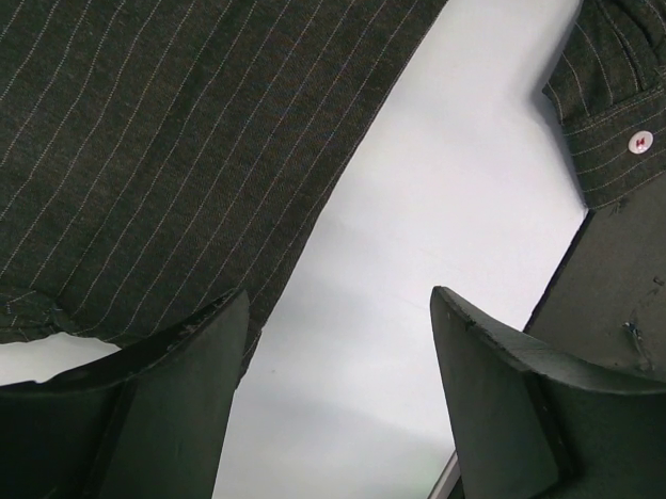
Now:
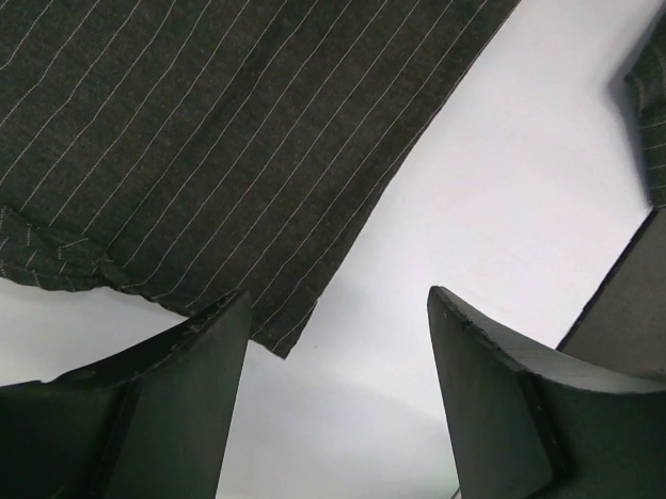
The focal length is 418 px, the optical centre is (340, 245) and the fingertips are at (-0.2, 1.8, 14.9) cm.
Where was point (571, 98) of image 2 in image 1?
[495, 112]
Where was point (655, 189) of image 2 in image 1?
[588, 192]
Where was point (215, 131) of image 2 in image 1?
[148, 178]
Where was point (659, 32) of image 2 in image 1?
[569, 44]
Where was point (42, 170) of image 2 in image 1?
out of view
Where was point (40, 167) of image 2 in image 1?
out of view
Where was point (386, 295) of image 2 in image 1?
[336, 317]
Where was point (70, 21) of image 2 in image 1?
out of view
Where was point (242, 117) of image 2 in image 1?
[173, 163]
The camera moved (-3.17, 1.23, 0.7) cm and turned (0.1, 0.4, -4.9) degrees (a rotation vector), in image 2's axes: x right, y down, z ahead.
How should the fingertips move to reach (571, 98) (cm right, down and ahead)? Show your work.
In image 1: (495, 112)
Lens distortion: small
With the camera's turn undone = (495, 112) rotated by (-0.1, -0.4, 4.9) degrees = (502, 127)
Shift in x = 502 - 571 = -69 px
Pixels from centre = 502 - 340 = 162 px
Depth = (focal length × move right - pixels from centre × move ahead) / shift = (418 × (-3.17) - 162 × 0.7) / (-69) = (-1325.06 - 113.4) / (-69) = -1438.46 / (-69) = 20.8 cm
Right of the camera ≈ 11.7 cm
Down from the camera ≈ -7.4 cm
Offset = (right, down, depth) - fingertips = (11.7, -7.4, 20.8) - (-0.2, 1.8, 14.9) = (11.9, -9.2, 5.9) cm
Between the fingers? no
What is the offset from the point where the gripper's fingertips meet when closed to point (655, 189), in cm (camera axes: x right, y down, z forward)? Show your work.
In image 1: (588, 192)
Lens distortion: small
With the camera's turn undone = (588, 192) rotated by (-0.1, -0.4, 4.9) degrees = (588, 214)
Shift in x = 588 - 655 = -67 px
Pixels from centre = 588 - 340 = 248 px
Depth = (focal length × move right - pixels from centre × move ahead) / shift = (418 × (-3.17) - 248 × 0.7) / (-67) = (-1325.06 - 173.6) / (-67) = -1498.66 / (-67) = 22.4 cm
Right of the camera ≈ 17.3 cm
Down from the camera ≈ -3.0 cm
Offset = (right, down, depth) - fingertips = (17.3, -3.0, 22.4) - (-0.2, 1.8, 14.9) = (17.5, -4.8, 7.5) cm
Between the fingers? no
